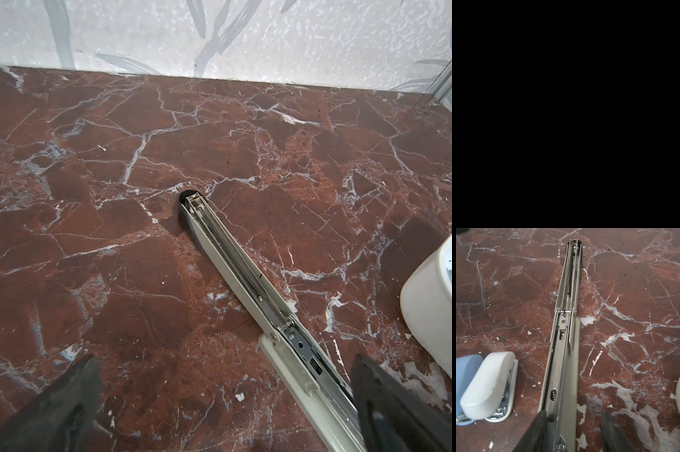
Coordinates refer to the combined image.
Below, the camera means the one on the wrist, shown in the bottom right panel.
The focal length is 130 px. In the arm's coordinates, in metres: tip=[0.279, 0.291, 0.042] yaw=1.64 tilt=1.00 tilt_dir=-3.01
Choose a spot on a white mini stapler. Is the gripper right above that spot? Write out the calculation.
White mini stapler: pixel (487, 384)
Going straight down, the gripper lands at: (574, 418)
Gap right in the picture ≈ -0.070 m
Gap up in the picture ≈ 0.024 m
Picture right, in the arm's axes = (cos(yaw), sin(yaw)) = (cos(1.64), sin(1.64)) = (-0.069, 0.998)
Picture up, in the arm's axes = (-sin(yaw), cos(yaw)) = (-0.998, -0.069)
Move = gap right × picture right + gap up × picture up = -0.070 × (-0.069, 0.998) + 0.024 × (-0.998, -0.069) = (-0.019, -0.072) m
Goal = tip + move = (0.279, 0.291) + (-0.019, -0.072) = (0.260, 0.219) m
Length of the move = √((-0.019)² + (-0.072)²) = 0.074 m
Lined up (within 0.02 m)? 0.074 ≥ 0.02, so no
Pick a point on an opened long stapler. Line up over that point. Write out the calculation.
Opened long stapler: pixel (564, 337)
Going straight down, the gripper lands at: (574, 418)
Gap right in the picture ≈ -0.008 m
Gap up in the picture ≈ 0.072 m
Picture right, in the arm's axes = (cos(yaw), sin(yaw)) = (cos(1.64), sin(1.64)) = (-0.069, 0.998)
Picture up, in the arm's axes = (-sin(yaw), cos(yaw)) = (-0.998, -0.069)
Move = gap right × picture right + gap up × picture up = -0.008 × (-0.069, 0.998) + 0.072 × (-0.998, -0.069) = (-0.071, -0.013) m
Goal = tip + move = (0.279, 0.291) + (-0.071, -0.013) = (0.208, 0.278) m
Length of the move = √((-0.071)² + (-0.013)²) = 0.072 m
Already lined up (within 0.02 m)? 0.072 ≥ 0.02, so no
